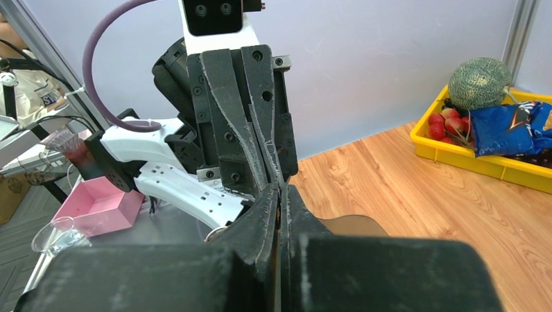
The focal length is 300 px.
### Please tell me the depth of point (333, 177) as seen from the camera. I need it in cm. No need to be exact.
70 centimetres

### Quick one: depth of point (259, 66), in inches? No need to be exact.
8 inches

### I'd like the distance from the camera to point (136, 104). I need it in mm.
644 millimetres

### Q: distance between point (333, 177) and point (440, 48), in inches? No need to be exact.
17 inches

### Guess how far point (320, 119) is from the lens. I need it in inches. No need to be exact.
31 inches

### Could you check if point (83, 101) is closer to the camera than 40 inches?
yes

